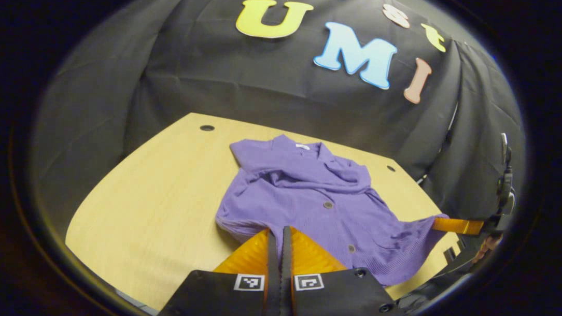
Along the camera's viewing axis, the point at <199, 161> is 44.8 cm out.
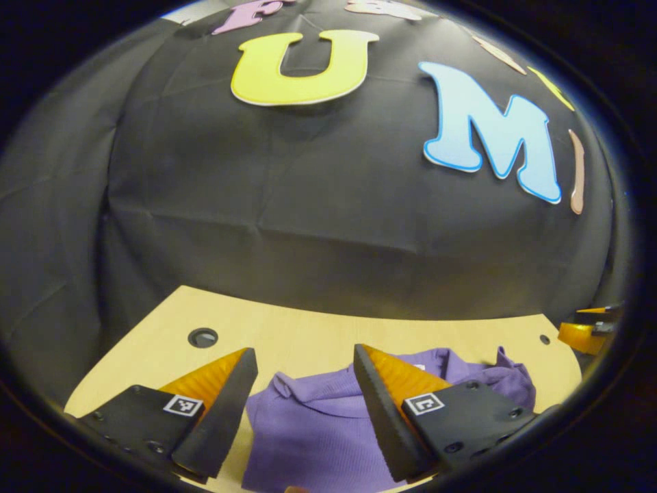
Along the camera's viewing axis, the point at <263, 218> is 46.3 cm out.
